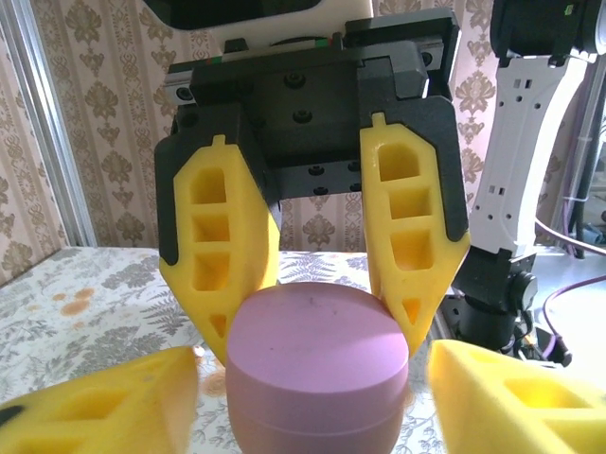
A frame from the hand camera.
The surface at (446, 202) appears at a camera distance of 10 centimetres.
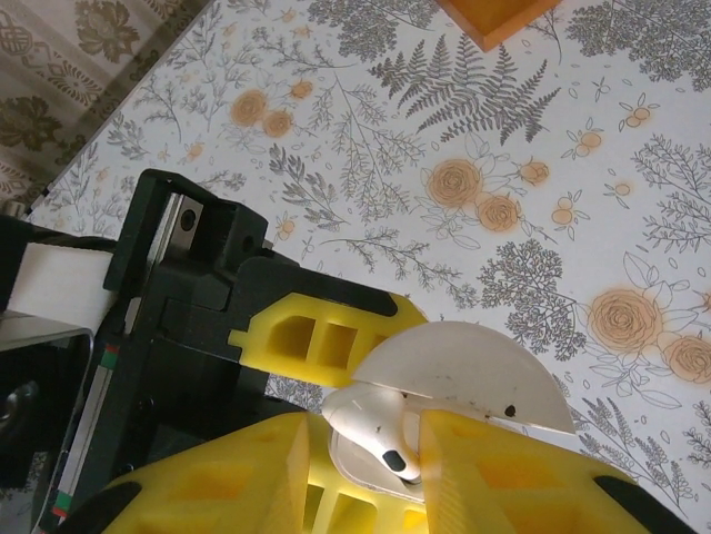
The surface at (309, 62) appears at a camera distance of 41 centimetres.
